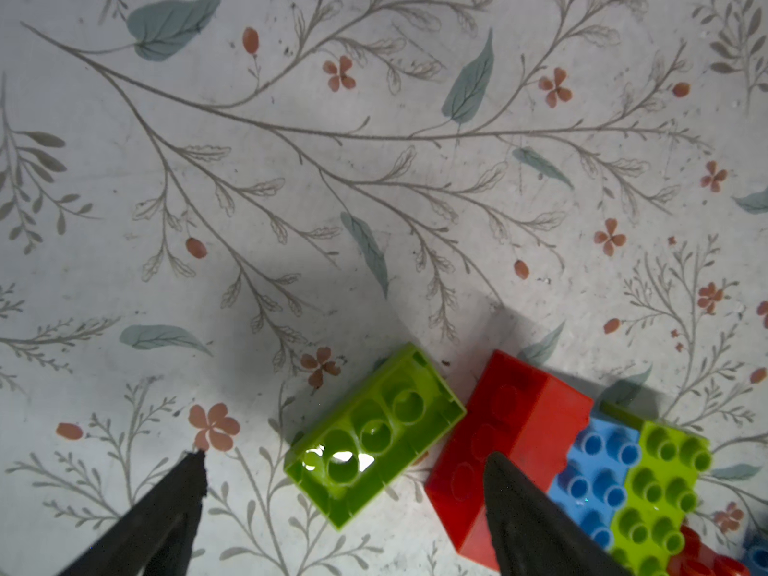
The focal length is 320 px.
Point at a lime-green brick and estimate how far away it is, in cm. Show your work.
Pixel: (404, 409)
Edges: (307, 495), (439, 376)
Apparent span = √((439 − 307)² + (495 − 376)²) = 178 px
Actual span ≈ 6.3 cm
Depth = focal length × actual span ÷ apparent span = 320 × 6.3 ÷ 178 = 11.3 cm
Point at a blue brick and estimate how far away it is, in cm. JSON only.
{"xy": [587, 490], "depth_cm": 11.8}
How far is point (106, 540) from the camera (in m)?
0.064
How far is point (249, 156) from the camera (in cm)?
11.8
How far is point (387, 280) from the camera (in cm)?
12.8
